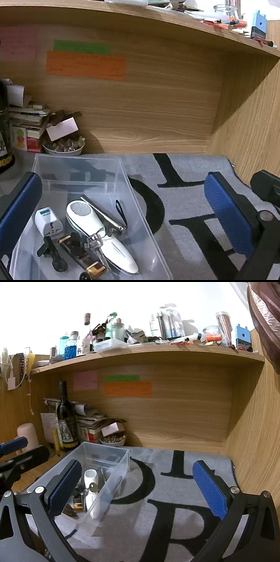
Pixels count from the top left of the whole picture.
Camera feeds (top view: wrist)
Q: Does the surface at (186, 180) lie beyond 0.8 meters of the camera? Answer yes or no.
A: No
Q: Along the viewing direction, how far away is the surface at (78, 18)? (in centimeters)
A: 30.8 centimeters
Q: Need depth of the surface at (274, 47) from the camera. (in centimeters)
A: 33.9 centimeters
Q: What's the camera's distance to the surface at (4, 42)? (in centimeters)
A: 36.5 centimeters
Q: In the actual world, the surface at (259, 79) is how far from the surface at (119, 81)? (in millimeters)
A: 373 millimeters
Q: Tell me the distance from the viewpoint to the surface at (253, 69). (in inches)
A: 17.4 inches
